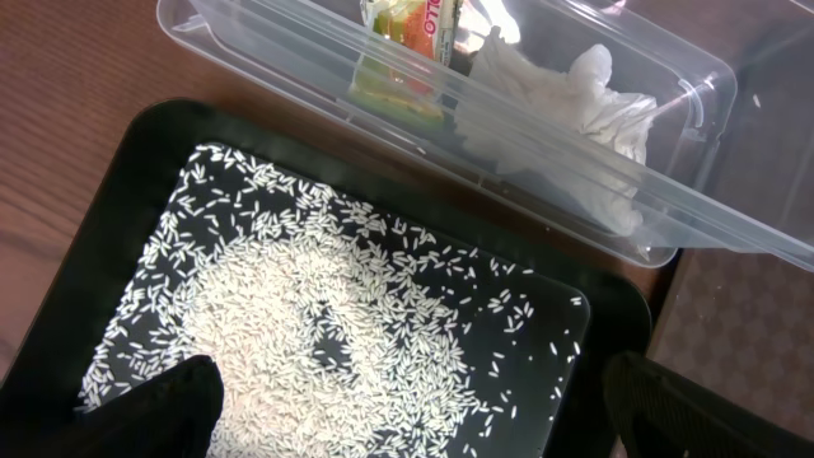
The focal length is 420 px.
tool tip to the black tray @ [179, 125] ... 185 millimeters.
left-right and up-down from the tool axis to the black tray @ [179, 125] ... Left: 117 millimeters, up: 28 millimeters.
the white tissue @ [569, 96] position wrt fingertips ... Right: 83 millimeters, up: 41 millimeters, forward: 151 millimeters.
